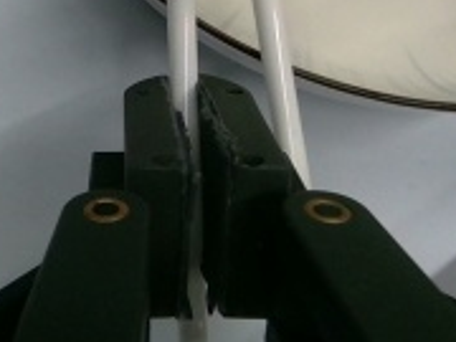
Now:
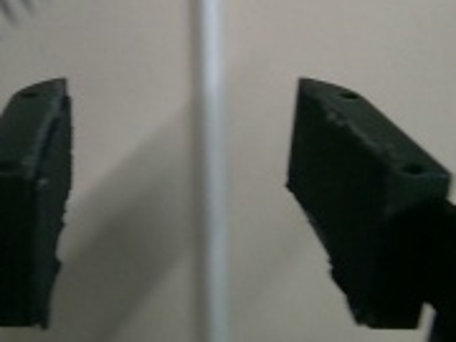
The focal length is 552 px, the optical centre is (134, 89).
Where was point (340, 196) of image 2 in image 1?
on the gripper
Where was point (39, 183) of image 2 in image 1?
on the gripper
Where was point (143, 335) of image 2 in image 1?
out of view
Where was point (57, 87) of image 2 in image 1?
on the gripper
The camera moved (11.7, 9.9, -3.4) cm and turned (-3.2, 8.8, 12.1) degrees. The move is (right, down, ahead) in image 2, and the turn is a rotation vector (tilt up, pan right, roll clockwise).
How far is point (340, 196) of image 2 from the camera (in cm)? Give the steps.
In image 1: it moves with the camera, so can't triangulate
Depth by eye: about 8.2 cm
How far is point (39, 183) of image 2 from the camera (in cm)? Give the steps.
In image 1: it moves with the camera, so can't triangulate
Depth by eye: about 7.3 cm
